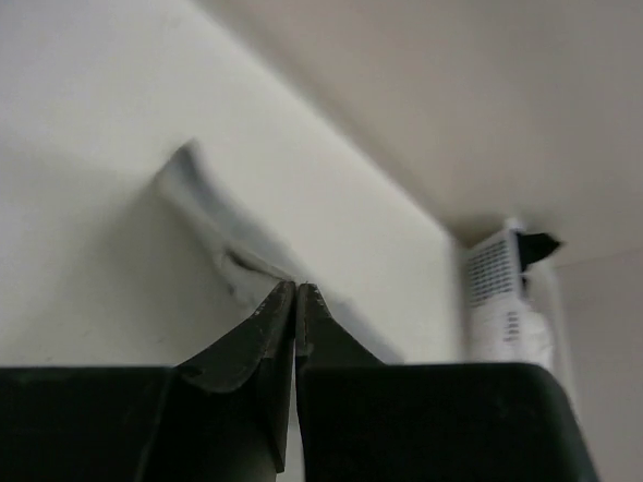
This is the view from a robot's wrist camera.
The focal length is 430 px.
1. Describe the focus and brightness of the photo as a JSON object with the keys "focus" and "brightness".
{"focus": "blurry", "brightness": "dim"}
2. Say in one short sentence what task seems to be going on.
The gripper seems to be reaching for a greyish, cloth-like item on a pale surface.
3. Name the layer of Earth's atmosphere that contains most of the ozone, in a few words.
The stratosphere
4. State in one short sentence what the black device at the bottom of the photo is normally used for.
It is a gripper, normally used for grasping and moving objects.
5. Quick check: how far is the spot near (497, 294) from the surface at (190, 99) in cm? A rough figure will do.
58
